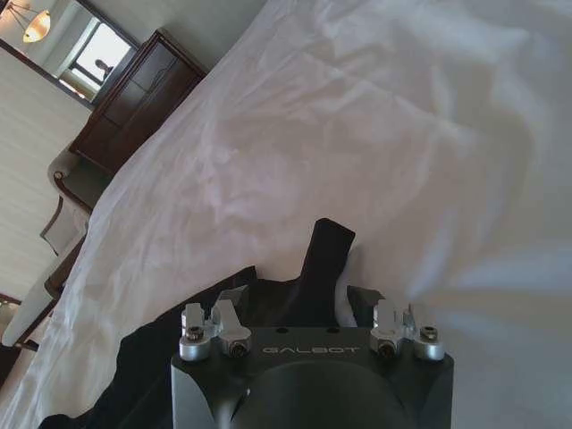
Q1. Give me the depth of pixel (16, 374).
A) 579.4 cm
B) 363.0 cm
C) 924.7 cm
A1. B

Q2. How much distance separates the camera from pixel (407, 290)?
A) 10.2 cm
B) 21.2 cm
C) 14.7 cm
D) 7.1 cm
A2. B

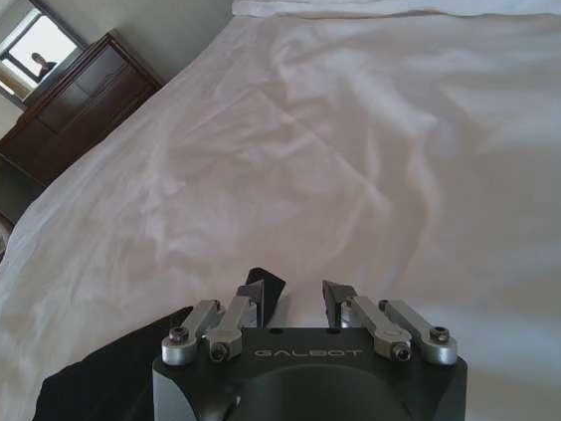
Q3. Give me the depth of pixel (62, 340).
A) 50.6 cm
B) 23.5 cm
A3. A

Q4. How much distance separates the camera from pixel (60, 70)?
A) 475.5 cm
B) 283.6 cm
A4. B

